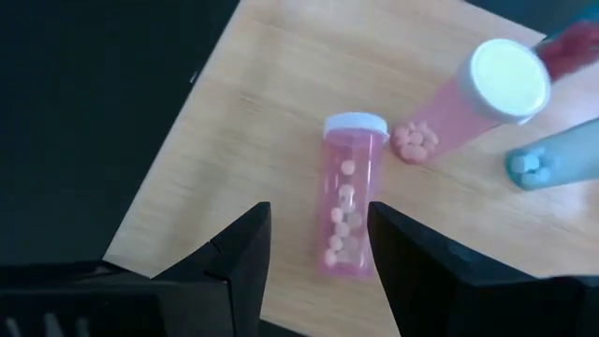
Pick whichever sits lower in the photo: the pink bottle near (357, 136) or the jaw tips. the jaw tips
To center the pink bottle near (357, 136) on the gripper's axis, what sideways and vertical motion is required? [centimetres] 1.6 centimetres right, then 2.0 centimetres up
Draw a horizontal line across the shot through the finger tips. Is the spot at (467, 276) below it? yes
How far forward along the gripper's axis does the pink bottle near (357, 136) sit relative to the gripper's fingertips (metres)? 0.038 metres
